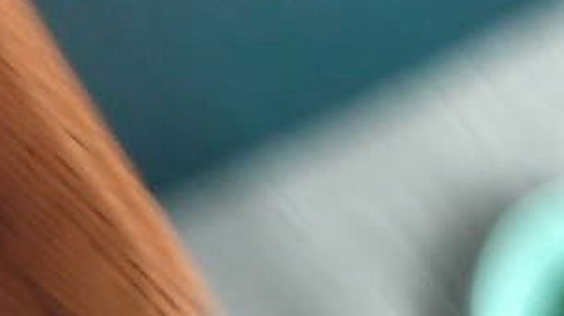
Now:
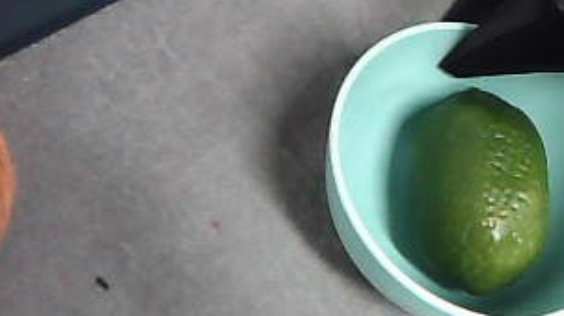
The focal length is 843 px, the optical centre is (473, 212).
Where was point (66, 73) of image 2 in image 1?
[260, 211]
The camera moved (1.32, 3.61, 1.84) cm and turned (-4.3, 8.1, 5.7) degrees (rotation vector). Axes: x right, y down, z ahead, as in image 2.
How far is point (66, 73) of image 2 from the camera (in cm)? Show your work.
Same point in image 1: (260, 211)
Lens distortion: small
Without the rotation = (260, 211) rotated by (4.3, -8.1, -5.7) degrees = (125, 174)
Shift in y = 174 - 73 = 101 px
Pixels from centre = 174 - 212 = -38 px
Depth = (focal length * move down - pixels from centre * move ahead) / shift = (843 * 3.61 - (-38) * 1.84) / 101 = (3043.23 - (-69.92)) / 101 = 3113.15 / 101 = 30.8 cm
